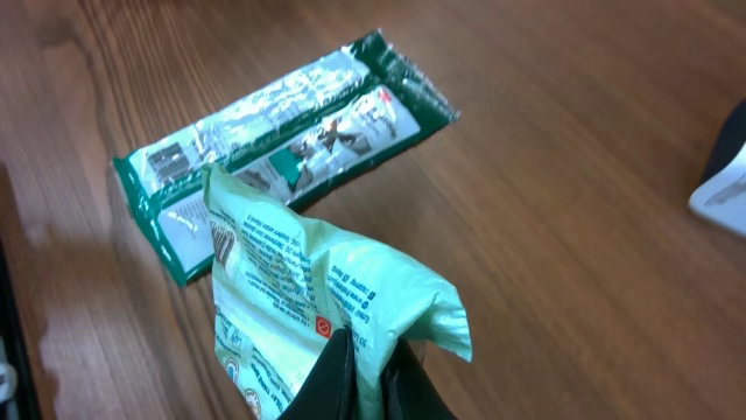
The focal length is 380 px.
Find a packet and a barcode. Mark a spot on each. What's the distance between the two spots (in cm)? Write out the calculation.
Packet: pixel (301, 135), depth ≈ 34.9 cm
Barcode: pixel (169, 161), depth ≈ 34.0 cm
Offset across the image ≈ 12.0 cm
Depth offset = 34.9 - 34.0 = 0.9 cm
Distance = sqrt(offset across the image^2 + depth offset^2) = sqrt(12.0^2 + 0.9^2) = 12.0 cm
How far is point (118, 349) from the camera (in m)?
0.290
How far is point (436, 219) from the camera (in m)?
0.322
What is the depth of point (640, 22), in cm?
40.8
